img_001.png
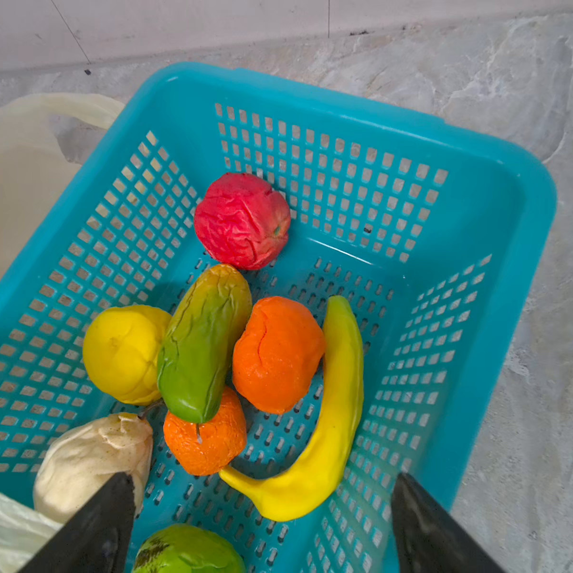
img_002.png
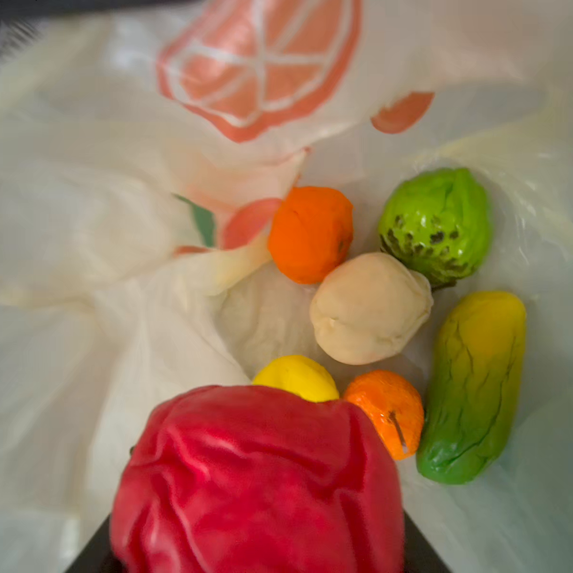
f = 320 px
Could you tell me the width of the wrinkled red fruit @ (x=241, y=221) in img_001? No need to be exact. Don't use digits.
Seven centimetres.
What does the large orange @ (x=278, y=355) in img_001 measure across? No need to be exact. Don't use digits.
Five centimetres.
